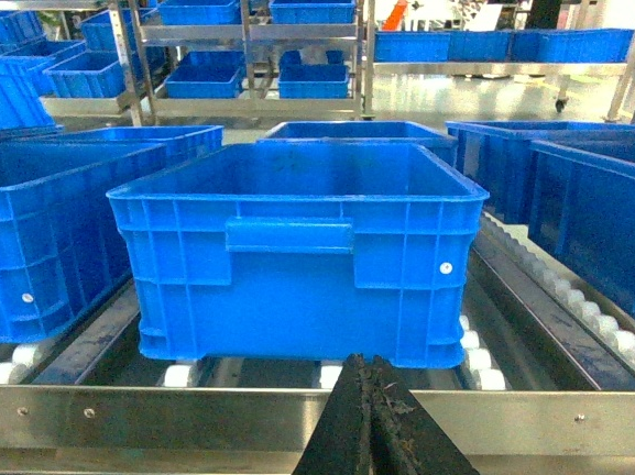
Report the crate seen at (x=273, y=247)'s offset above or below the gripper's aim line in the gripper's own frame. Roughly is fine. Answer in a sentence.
The gripper should go 0.09 m down.
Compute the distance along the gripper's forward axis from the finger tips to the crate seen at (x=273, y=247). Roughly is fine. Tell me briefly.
0.24 m along the approach axis.
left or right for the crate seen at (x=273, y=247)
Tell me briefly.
Left!
